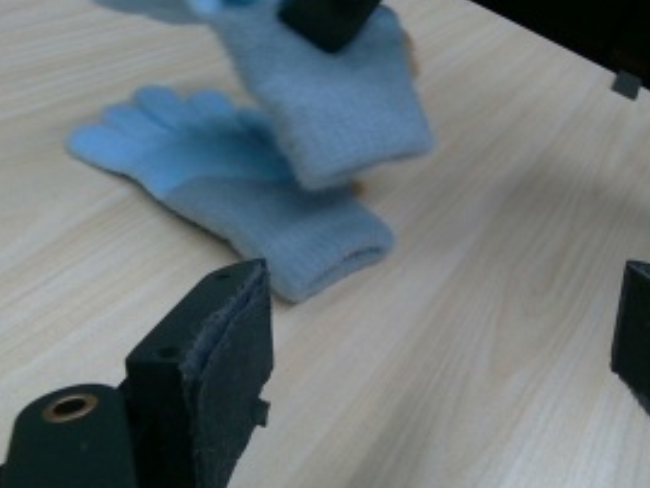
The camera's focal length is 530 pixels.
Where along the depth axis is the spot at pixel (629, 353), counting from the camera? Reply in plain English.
I'd say 9 centimetres.
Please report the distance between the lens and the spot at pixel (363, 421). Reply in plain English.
16 centimetres, roughly.
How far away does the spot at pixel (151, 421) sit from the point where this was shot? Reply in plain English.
That's 7 centimetres.
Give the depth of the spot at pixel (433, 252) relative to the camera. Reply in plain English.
It's about 22 centimetres away.
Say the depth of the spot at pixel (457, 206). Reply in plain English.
Looks like 25 centimetres.
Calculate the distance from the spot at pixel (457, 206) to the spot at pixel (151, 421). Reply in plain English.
They're about 20 centimetres apart.
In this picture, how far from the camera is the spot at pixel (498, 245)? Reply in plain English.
It's roughly 23 centimetres from the lens.
